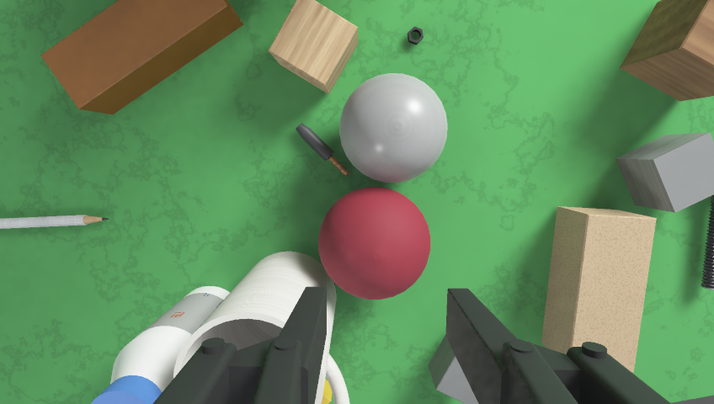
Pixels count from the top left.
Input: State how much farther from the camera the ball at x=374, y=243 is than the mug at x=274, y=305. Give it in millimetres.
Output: 29 millimetres
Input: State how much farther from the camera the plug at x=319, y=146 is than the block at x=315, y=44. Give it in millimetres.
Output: 37 millimetres
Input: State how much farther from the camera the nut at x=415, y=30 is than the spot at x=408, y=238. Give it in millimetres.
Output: 46 millimetres
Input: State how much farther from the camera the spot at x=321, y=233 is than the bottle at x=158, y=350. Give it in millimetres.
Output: 36 millimetres
